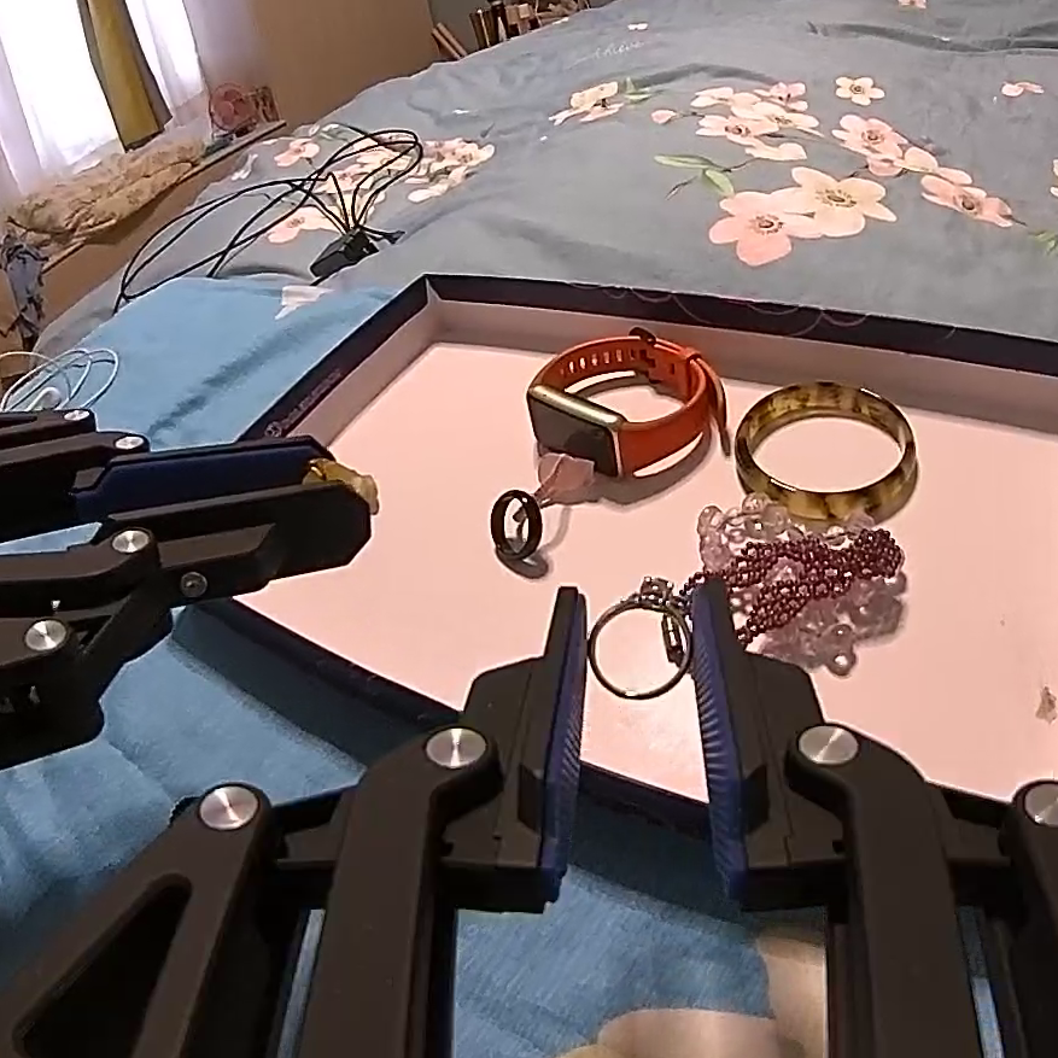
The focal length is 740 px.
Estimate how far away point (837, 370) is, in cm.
27.3
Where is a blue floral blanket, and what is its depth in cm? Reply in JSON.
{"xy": [968, 134], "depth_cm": 72.8}
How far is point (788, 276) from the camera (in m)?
0.474
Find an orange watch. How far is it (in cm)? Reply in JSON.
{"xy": [566, 422], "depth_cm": 25.5}
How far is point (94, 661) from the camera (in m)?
0.087
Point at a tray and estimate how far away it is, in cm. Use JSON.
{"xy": [1001, 678], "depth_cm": 17.6}
